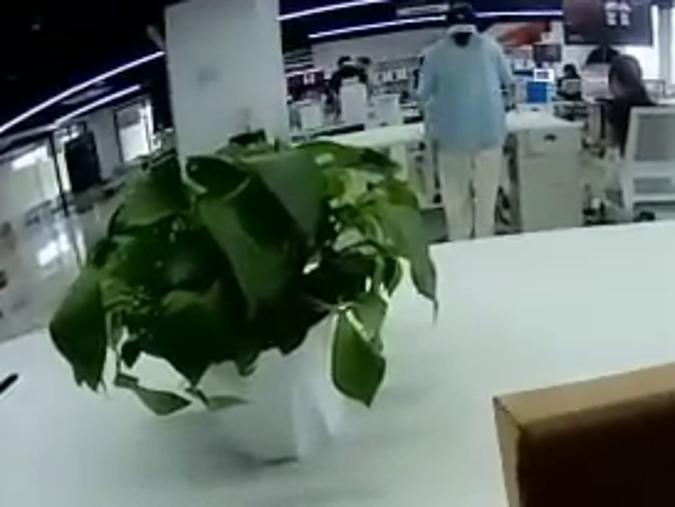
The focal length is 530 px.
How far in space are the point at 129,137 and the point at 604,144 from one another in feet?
16.693

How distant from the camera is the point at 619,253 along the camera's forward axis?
31.14 inches

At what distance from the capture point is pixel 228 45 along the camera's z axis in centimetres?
526.5

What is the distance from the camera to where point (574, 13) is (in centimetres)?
268.0

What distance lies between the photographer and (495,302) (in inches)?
27.77

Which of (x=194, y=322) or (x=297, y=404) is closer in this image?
(x=194, y=322)

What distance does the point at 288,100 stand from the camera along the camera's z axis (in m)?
5.751

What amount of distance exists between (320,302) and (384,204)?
0.117 m

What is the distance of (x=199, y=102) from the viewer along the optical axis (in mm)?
5392

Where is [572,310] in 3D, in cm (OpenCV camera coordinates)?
(31.0, 7.3, 63.8)

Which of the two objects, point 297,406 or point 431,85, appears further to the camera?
point 431,85

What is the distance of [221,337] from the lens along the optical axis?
38.4cm

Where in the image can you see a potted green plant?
(253, 268)

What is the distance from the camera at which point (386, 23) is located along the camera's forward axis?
5.979 meters

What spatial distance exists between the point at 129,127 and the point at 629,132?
5.267m

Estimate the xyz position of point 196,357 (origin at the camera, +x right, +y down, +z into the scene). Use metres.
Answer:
(-0.110, 0.071, 0.381)

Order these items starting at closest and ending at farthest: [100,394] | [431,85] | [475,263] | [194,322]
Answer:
[194,322], [100,394], [475,263], [431,85]

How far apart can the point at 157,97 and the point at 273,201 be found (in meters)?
5.958
